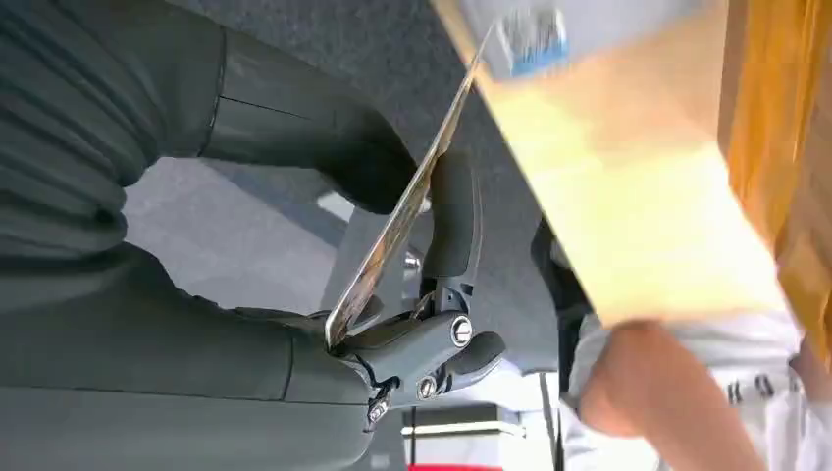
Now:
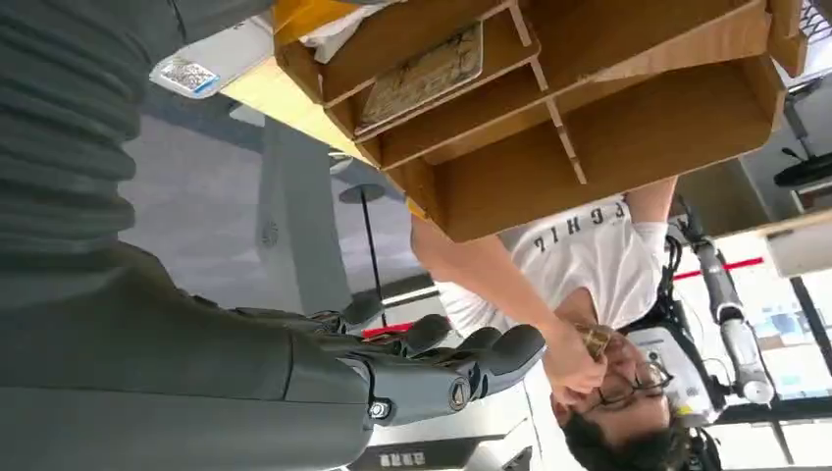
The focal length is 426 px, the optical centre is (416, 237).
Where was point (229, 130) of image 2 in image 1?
[312, 217]
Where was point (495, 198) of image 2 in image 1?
out of view
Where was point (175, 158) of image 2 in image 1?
[250, 235]
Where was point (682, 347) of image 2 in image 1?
out of view
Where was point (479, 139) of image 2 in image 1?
out of view
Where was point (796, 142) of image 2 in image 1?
out of view
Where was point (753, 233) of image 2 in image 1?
out of view
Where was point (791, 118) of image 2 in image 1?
out of view
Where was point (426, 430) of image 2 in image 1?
out of view
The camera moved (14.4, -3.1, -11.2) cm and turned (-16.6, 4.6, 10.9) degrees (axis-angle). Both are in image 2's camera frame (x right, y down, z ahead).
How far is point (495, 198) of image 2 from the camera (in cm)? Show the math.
Match in image 1: out of view, so can't triangulate
Depth by eye ≈ 28.9 cm
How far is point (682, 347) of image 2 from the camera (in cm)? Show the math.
Match in image 1: out of view, so can't triangulate
Depth by eye ≈ 162.9 cm
